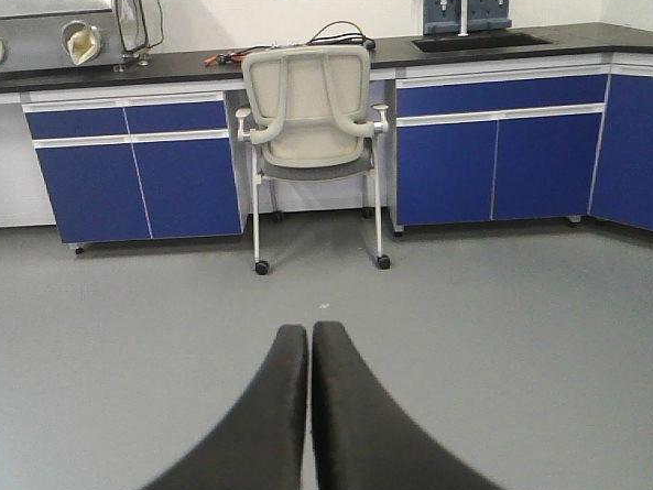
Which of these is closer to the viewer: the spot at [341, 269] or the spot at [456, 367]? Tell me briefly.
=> The spot at [456, 367].
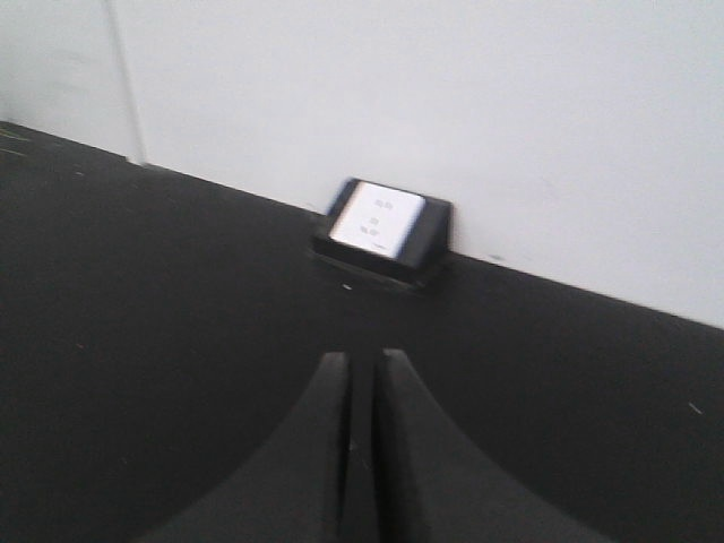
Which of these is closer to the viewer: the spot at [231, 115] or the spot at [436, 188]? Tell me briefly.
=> The spot at [436, 188].
